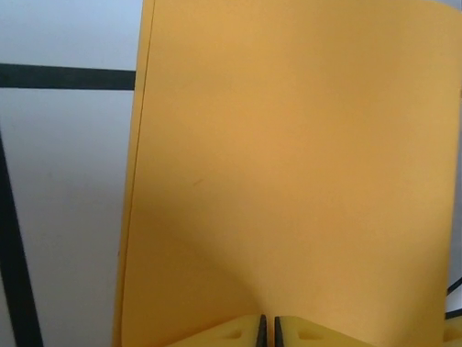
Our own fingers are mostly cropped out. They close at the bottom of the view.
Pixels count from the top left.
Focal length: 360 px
[request] How far across, left or right, is the orange-yellow paper sheet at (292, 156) from the jaws? Report lengths in cm. Answer in JSON. Count right as positive.
[reply] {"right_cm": 0.6}
[request] Homework: given the wrist camera view, must the robot's hand move up or down to point directly at the orange-yellow paper sheet? Answer in JSON.
[reply] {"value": "up"}
[request] how much further forward from the fingertips to the orange-yellow paper sheet
Report lengths in cm. Answer in JSON.
[reply] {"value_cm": 2.6}
